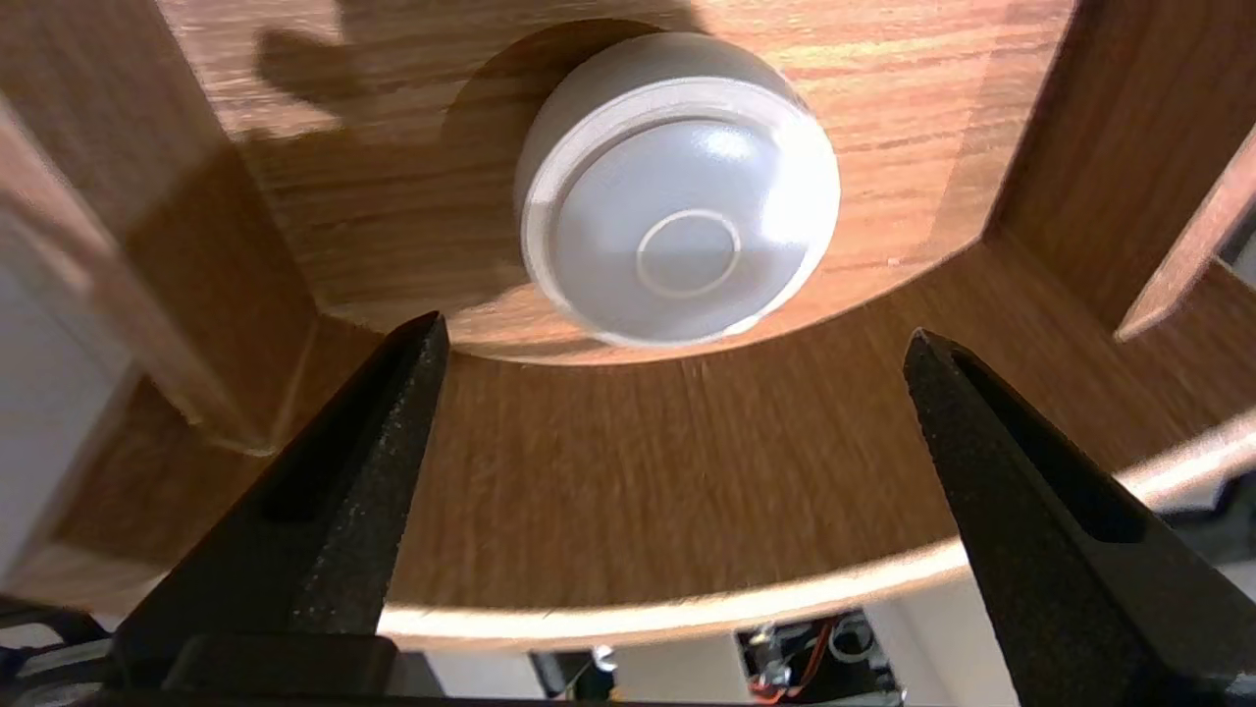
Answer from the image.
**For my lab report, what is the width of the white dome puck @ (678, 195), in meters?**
Around 0.076m.

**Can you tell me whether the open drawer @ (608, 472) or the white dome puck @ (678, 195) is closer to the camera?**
The white dome puck.

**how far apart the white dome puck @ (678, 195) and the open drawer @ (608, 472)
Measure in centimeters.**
Around 11.4cm.

